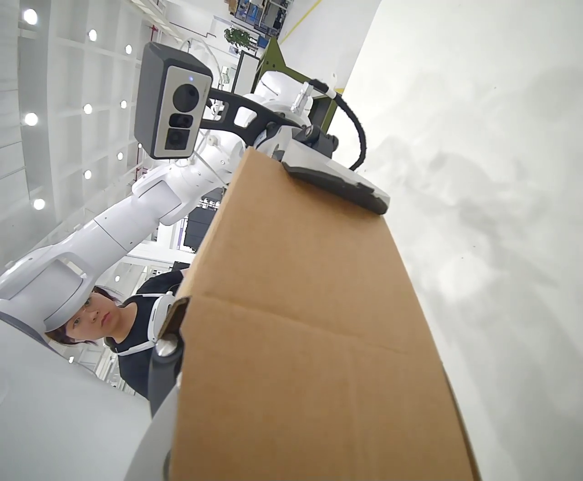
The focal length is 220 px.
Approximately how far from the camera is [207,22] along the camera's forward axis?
407.1 centimetres

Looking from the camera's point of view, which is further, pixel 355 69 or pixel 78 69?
pixel 78 69

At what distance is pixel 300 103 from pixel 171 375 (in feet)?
0.76

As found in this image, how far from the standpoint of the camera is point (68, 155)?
141.43 inches

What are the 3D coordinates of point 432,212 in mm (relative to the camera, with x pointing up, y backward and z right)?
(19, -257, 179)

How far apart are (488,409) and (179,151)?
0.34 metres

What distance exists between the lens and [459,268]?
0.711 ft

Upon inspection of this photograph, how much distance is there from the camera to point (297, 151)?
0.331ft

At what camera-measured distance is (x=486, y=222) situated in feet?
0.66

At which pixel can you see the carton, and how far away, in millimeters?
(310,329), 54 millimeters

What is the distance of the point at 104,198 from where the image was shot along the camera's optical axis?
4.68 metres

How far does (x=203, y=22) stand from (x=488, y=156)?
5.88 metres

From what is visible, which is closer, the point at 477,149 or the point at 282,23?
the point at 477,149

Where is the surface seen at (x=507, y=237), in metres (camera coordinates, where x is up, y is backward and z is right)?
(-0.009, -0.181, 0.202)

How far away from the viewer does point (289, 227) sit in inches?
2.87

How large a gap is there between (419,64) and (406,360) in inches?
16.34

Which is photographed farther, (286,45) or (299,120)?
(286,45)

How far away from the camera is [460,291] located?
0.691ft
